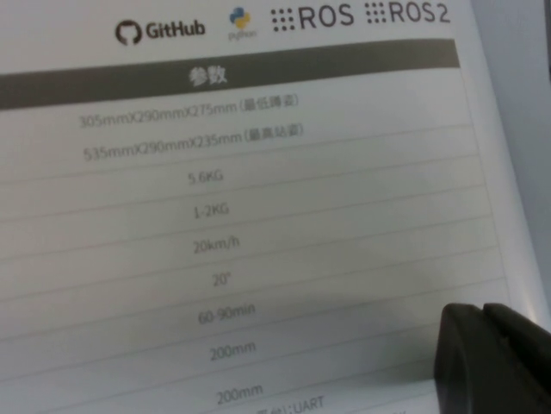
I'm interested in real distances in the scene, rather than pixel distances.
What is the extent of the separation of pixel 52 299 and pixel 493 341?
0.09 meters

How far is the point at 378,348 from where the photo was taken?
0.436 ft

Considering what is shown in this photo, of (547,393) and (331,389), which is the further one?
(331,389)

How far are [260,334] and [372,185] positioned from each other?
49mm

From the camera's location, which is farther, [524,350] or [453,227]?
[453,227]

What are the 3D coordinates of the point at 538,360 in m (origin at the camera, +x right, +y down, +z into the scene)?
(0.044, 0.024, 0.087)

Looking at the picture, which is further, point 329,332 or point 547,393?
point 329,332

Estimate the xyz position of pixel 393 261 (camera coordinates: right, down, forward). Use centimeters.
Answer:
(3.2, 1.3, 13.8)

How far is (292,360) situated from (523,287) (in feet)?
0.24

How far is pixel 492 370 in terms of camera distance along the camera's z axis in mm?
83

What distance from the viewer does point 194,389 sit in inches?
4.72

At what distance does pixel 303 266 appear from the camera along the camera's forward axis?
0.429 ft

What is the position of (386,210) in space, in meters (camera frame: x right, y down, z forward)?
(0.031, -0.001, 0.140)

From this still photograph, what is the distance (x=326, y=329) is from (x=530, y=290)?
6.4cm

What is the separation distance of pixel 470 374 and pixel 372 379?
0.168 ft

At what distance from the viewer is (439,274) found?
141 millimetres

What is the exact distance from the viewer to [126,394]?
11.7 cm

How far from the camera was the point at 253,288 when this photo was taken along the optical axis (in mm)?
127

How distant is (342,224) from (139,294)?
5.4 centimetres

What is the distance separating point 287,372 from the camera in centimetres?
12.6

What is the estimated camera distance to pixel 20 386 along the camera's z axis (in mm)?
112
